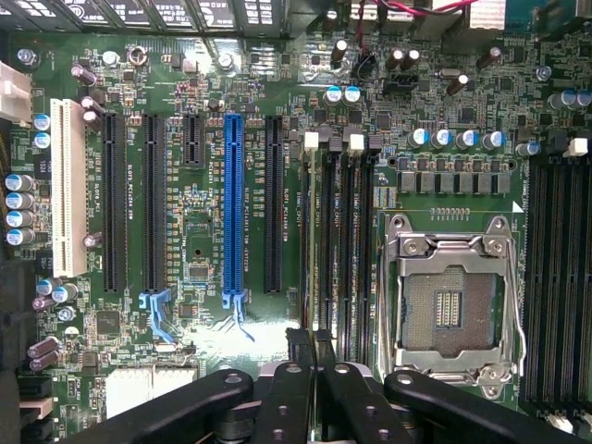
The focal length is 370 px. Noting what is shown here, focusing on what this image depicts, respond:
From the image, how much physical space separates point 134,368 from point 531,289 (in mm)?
221

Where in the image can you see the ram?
(312, 240)

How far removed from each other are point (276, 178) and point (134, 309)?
10.3 centimetres

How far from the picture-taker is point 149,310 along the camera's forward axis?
0.598 feet

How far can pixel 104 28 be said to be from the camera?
18.1 cm

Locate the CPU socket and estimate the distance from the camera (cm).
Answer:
(450,295), 19.7 cm

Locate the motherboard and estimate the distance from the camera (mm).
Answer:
[199,230], 192 mm

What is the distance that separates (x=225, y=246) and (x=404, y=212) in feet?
0.319

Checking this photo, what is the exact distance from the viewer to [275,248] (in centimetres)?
19.3

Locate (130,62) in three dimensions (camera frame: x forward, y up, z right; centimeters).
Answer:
(18.6, 8.5, -8.5)

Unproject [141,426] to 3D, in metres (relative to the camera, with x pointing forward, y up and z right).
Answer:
(0.076, -0.042, -0.032)

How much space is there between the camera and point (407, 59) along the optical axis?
183mm

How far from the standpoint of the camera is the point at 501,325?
0.200 m

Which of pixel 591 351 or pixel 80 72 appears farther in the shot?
pixel 591 351

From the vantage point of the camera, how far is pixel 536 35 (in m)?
0.195

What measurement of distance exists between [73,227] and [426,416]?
174 millimetres

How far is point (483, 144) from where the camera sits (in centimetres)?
19.6

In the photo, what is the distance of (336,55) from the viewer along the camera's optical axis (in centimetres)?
18.5
